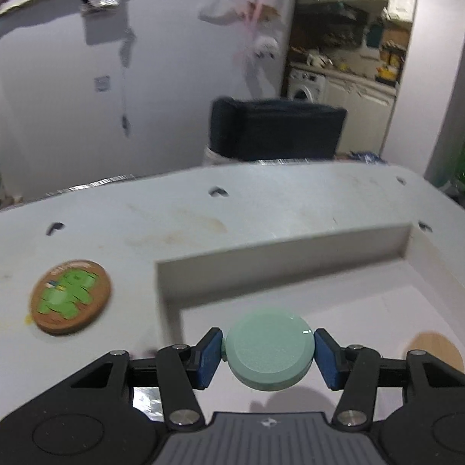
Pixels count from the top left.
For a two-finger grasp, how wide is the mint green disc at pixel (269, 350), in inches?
The mint green disc at pixel (269, 350): about 1.6in.
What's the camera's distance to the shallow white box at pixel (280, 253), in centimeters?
Its depth is about 27.7cm.
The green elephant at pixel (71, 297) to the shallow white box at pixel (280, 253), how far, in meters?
~0.217m
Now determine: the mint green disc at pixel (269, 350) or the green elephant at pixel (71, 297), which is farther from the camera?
The green elephant is deeper.
